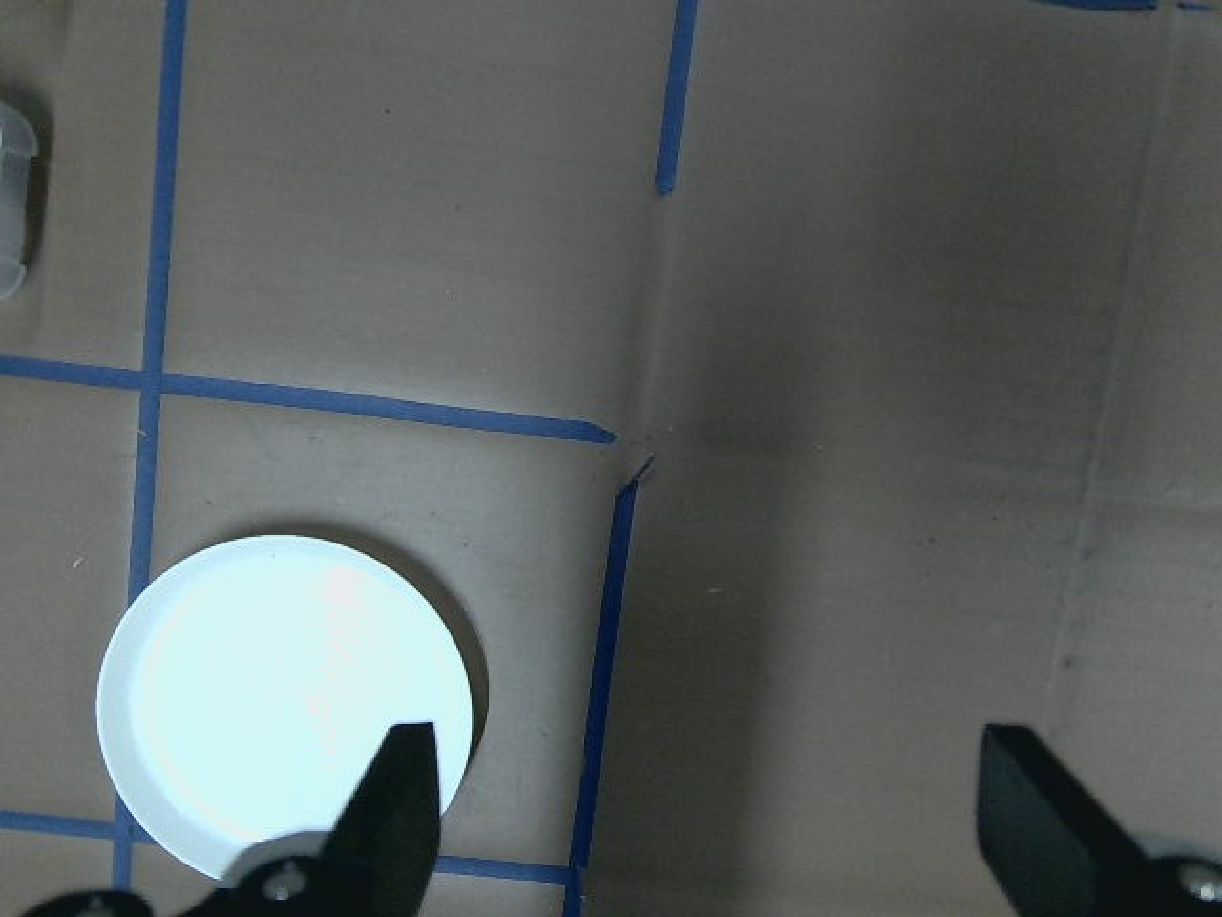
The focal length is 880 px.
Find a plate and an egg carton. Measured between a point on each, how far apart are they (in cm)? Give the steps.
Plate: pixel (289, 707), depth ≈ 44.8 cm
Egg carton: pixel (12, 201), depth ≈ 41.7 cm
Gap in the image plane ≈ 27.6 cm
Depth gap = 44.8 − 41.7 = 3.1 cm
Total distance = √(gap in the image plane² + depth gap²) = √(27.6² + 3.1²) = 27.8 cm
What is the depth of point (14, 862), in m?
0.460
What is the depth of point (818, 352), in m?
0.437
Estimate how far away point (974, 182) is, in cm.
42.9
